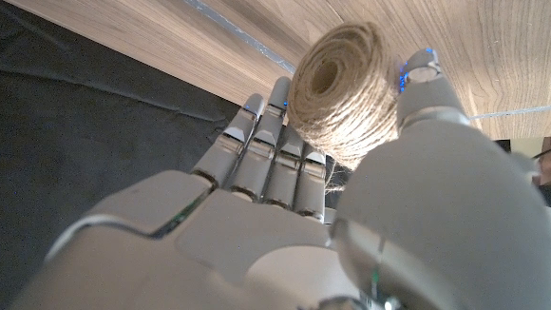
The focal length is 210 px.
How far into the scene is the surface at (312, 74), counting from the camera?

11.6 cm

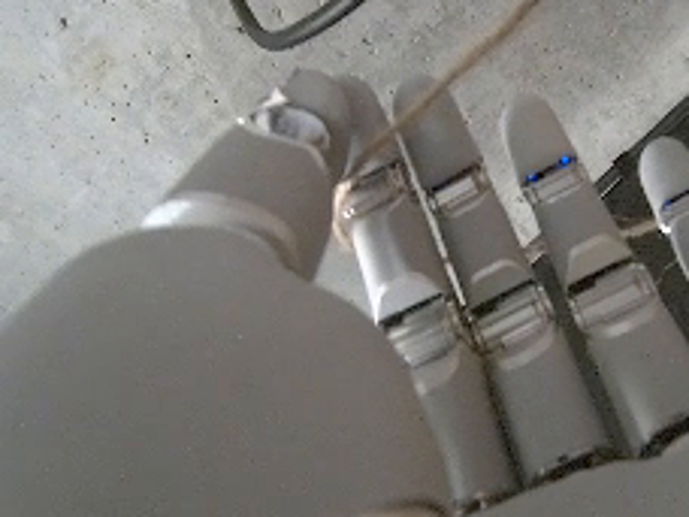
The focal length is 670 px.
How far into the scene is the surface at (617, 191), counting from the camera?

84.3 cm

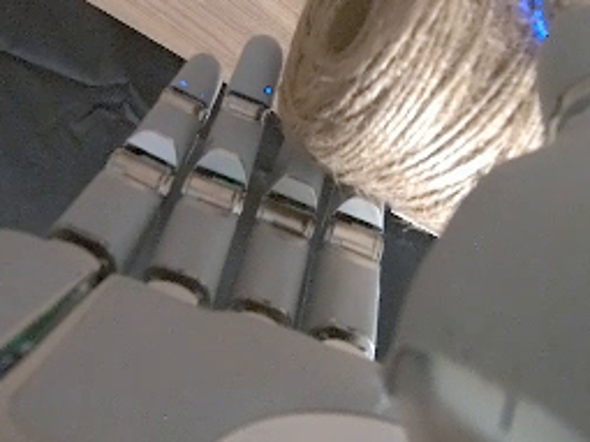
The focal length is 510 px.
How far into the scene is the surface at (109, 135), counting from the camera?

50.1 cm

